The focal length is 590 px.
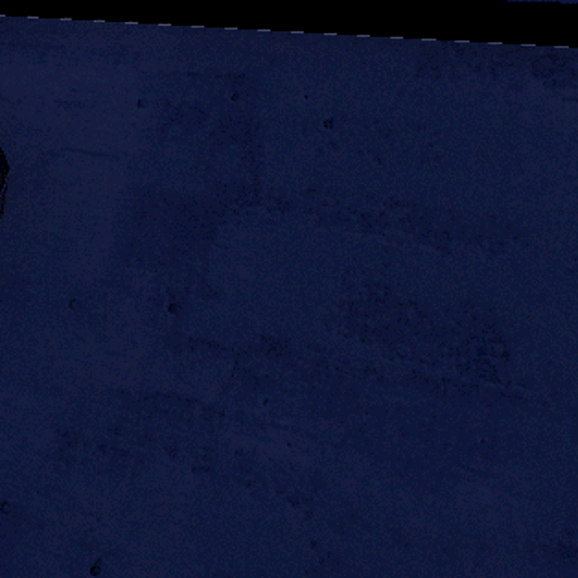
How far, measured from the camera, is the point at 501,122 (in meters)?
2.44

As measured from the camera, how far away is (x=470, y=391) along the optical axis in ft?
7.36

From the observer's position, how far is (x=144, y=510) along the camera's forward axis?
2.39 m

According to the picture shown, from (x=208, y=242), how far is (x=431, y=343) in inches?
40.3

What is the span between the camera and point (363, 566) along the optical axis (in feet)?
7.20

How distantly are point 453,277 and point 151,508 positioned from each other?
4.87 feet

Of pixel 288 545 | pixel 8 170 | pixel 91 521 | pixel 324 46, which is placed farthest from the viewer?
pixel 8 170

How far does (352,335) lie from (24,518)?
154cm

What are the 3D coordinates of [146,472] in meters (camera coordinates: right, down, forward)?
(-0.58, 0.71, 2.42)

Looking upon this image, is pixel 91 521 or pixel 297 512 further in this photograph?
pixel 91 521

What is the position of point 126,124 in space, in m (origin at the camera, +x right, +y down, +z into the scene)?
(-0.82, -0.83, 2.83)

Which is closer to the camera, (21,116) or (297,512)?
(297,512)

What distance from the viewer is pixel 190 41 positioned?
2.86 m

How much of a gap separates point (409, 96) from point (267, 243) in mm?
901

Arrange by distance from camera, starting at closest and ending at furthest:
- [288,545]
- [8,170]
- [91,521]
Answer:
[288,545]
[91,521]
[8,170]

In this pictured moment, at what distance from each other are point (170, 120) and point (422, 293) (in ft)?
4.74

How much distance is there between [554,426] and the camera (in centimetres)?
217

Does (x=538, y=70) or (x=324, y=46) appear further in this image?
(x=324, y=46)

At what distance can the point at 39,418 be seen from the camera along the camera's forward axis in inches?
101

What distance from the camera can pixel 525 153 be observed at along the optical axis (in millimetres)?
2387

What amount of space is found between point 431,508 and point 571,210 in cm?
122

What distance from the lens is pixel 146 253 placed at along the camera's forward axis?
8.67 feet

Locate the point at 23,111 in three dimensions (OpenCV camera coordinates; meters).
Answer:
(-1.43, -0.96, 2.98)
